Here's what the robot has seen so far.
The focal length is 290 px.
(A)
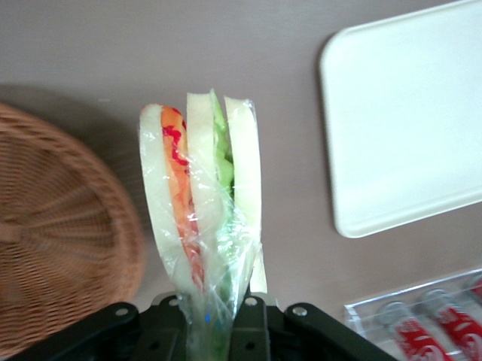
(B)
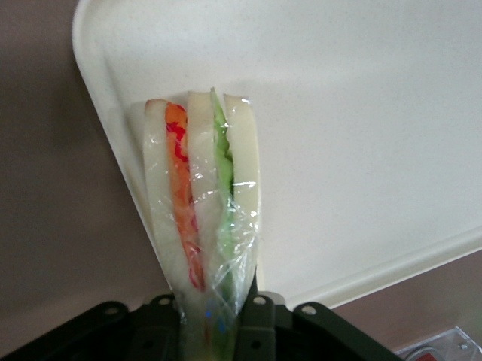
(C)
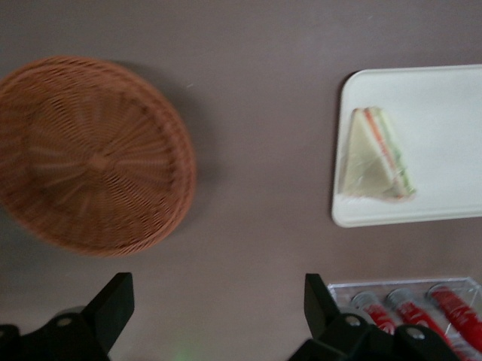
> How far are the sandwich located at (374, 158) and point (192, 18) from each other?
35.2 cm
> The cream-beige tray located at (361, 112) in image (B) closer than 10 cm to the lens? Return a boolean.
false
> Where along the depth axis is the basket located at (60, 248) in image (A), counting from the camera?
33.4 cm
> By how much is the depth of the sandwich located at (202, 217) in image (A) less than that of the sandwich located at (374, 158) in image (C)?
37.7 cm
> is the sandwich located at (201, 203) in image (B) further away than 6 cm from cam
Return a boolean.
true
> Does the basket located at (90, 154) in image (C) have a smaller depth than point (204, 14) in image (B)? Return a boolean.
false
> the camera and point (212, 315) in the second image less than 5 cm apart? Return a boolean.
false
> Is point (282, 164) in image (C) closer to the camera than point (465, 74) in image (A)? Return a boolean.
false
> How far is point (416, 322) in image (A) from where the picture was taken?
45.3 cm
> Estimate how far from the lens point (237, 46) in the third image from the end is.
29.2 cm
